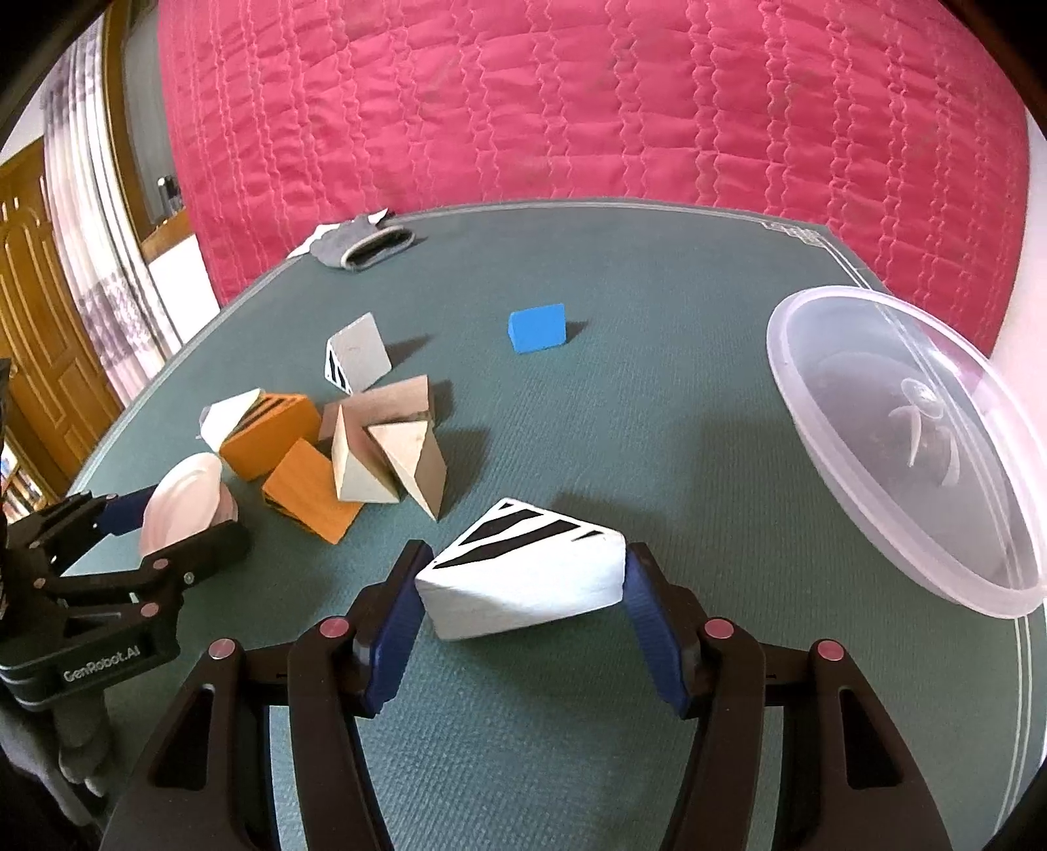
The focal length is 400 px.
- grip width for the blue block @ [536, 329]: 0.032 m
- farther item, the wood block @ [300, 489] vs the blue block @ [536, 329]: The blue block
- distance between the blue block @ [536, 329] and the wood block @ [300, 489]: 0.145 m
